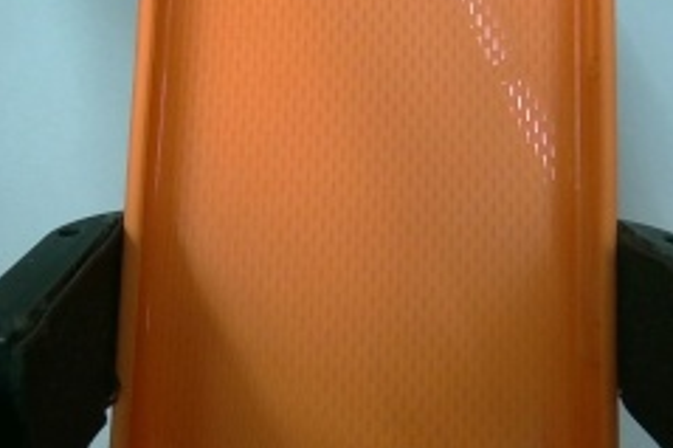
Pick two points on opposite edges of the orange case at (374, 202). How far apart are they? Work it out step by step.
Real size ≈ 6.7 cm
Opposite edges: (128, 202), (612, 202)
Apparent size = 612 - 128 = 484 px
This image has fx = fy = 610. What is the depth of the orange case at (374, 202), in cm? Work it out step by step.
Distance from the camera = focal length · real size / apparent size = 610 · 6.7 / 484 = 8.4 cm
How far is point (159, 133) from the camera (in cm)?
8.9
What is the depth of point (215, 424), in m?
0.083
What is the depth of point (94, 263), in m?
0.075
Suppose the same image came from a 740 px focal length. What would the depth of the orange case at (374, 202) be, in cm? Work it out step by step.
Distance from the camera = focal length · real size / apparent size = 740 · 6.7 / 484 = 10.2 cm
